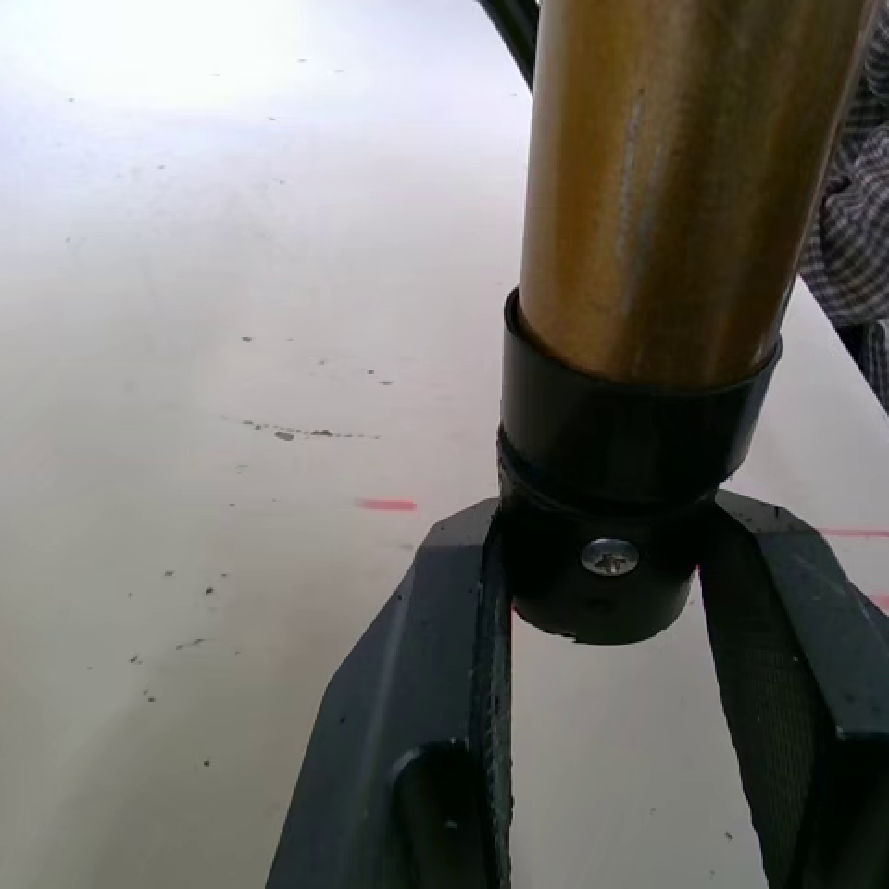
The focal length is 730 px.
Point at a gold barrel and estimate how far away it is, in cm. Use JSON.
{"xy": [686, 119], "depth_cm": 5.8}
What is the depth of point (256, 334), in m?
0.183
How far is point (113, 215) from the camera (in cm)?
21.1
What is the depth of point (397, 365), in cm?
18.2
